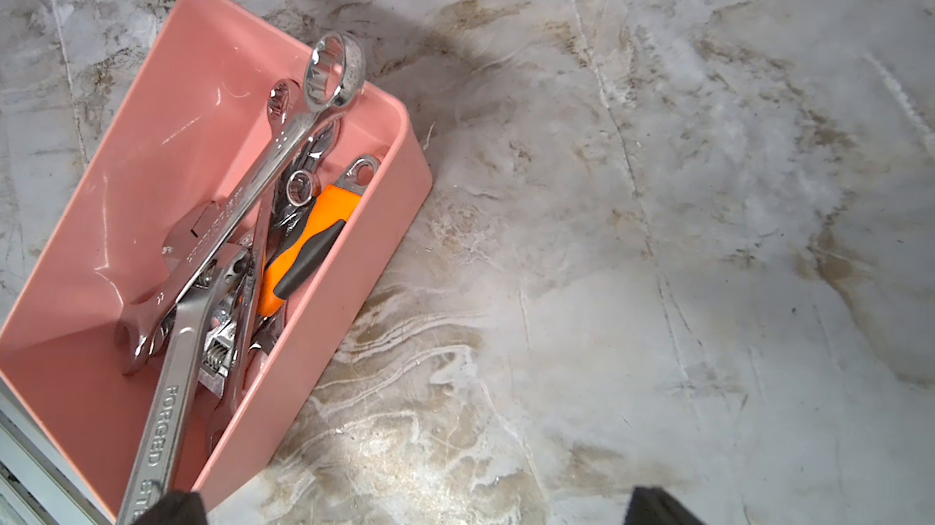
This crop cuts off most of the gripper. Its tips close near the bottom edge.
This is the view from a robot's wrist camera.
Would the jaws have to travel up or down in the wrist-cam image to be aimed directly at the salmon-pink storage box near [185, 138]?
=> up
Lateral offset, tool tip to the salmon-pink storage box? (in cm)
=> left: 14.8 cm
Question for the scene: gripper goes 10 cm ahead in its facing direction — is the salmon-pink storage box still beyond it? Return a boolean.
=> true
